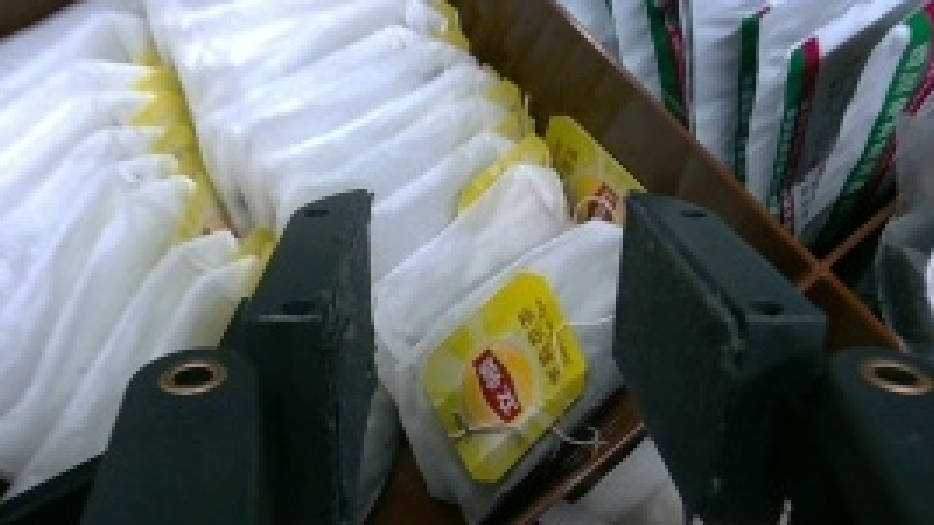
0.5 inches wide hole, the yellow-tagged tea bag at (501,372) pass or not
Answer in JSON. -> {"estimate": false}
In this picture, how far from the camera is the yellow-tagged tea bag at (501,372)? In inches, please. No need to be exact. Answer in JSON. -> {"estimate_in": 5}
